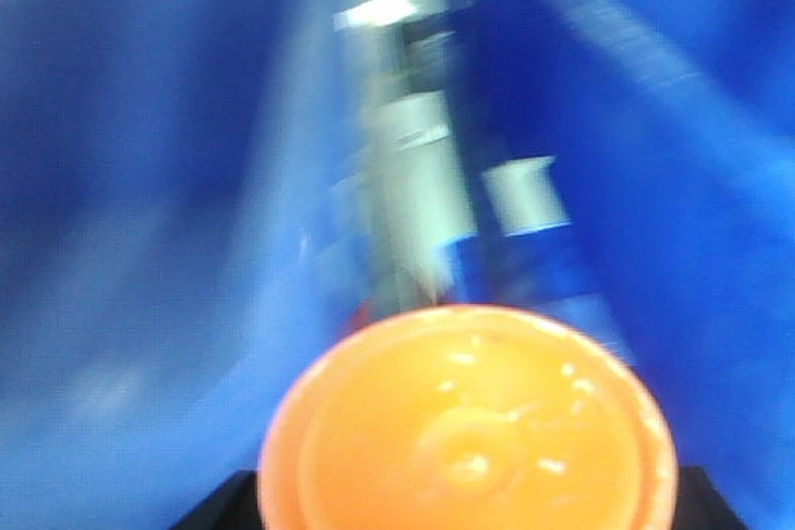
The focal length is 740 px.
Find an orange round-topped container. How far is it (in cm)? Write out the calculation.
Pixel: (466, 457)
Opposite edges: (259, 501), (675, 501)
Apparent span = 675 − 259 = 416 px
Physical span ≈ 4.8 cm
Distance = focal length × physical span / apparent span = 740 × 4.8 / 416 = 8.5 cm
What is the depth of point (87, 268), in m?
0.499
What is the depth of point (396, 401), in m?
0.092
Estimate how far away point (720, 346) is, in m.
0.276
